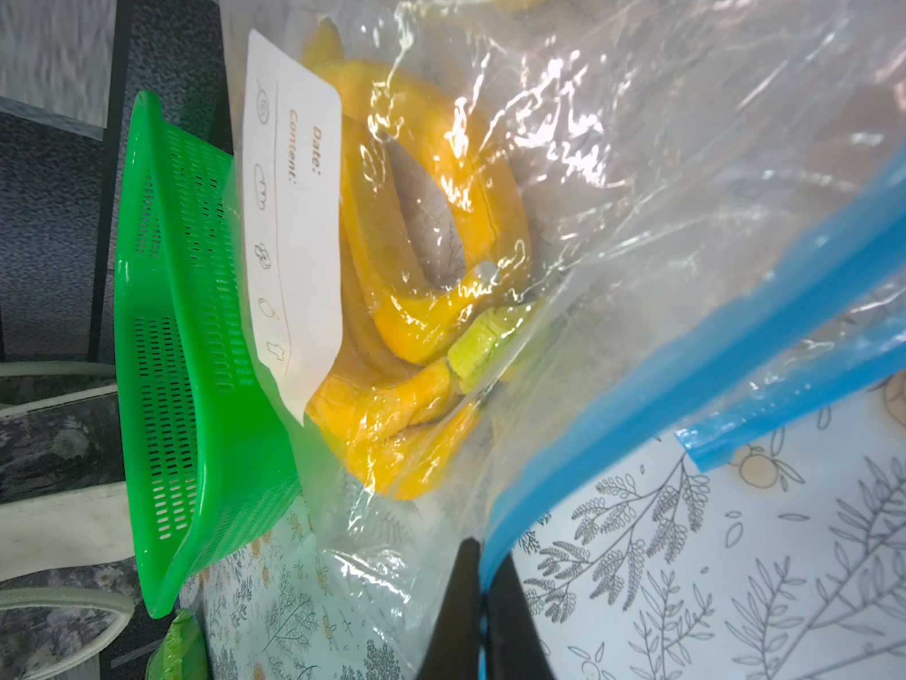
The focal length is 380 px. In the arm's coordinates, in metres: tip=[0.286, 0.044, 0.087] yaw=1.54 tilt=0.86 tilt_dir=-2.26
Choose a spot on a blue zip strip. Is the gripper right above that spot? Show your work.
Blue zip strip: at (732, 433)
Spot straight below the gripper: (613, 480)
Gap right in the picture ≈ 0.040 m
Gap up in the picture ≈ 0.024 m
Picture right, in the arm's axes = (cos(yaw), sin(yaw)) = (cos(1.54), sin(1.54)) = (0.031, 1.000)
Picture up, in the arm's axes = (-sin(yaw), cos(yaw)) = (-1.000, 0.031)
Move = gap right × picture right + gap up × picture up = 0.040 × (0.031, 1.000) + 0.024 × (-1.000, 0.031) = (-0.023, 0.041) m
New position = tip + move = (0.286, 0.044) + (-0.023, 0.041) = (0.263, 0.085) m
Distance to move = √((-0.023)² + 0.041²) = 0.047 m
Lined up (within 0.02 m)? 0.047 ≥ 0.02, so no
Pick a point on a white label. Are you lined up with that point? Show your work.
White label: at (291, 105)
Spot straight below the gripper: (613, 480)
Gap right in the picture ≈ -0.081 m
Gap up in the picture ≈ 0.133 m
Picture right, in the arm's axes = (cos(yaw), sin(yaw)) = (cos(1.54), sin(1.54)) = (0.031, 1.000)
Picture up, in the arm's axes = (-sin(yaw), cos(yaw)) = (-1.000, 0.031)
Move = gap right × picture right + gap up × picture up = -0.081 × (0.031, 1.000) + 0.133 × (-1.000, 0.031) = (-0.136, -0.077) m
New position = tip + move = (0.286, 0.044) + (-0.136, -0.077) = (0.150, -0.033) m
Distance to move = √((-0.136)² + (-0.077)²) = 0.156 m
Lined up (within 0.02 m)? 0.156 ≥ 0.02, so no
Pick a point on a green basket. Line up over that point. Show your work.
Green basket: at (211, 471)
Spot straight below the gripper: (613, 480)
Gap right in the picture ≈ -0.178 m
Gap up in the picture ≈ -0.013 m (measured in the arm's xy plane; from this camera angle, the point appears above the landing spot)
Picture right, in the arm's axes = (cos(yaw), sin(yaw)) = (cos(1.54), sin(1.54)) = (0.031, 1.000)
Picture up, in the arm's axes = (-sin(yaw), cos(yaw)) = (-1.000, 0.031)
Move = gap right × picture right + gap up × picture up = -0.178 × (0.031, 1.000) + (-0.013) × (-1.000, 0.031) = (0.007, -0.178) m
New position = tip + move = (0.286, 0.044) + (0.007, -0.178) = (0.293, -0.134) m
Distance to move = √(0.007² + (-0.178)²) = 0.178 m
Lined up before the move (within 0.02 m)? 0.178 ≥ 0.02, so no
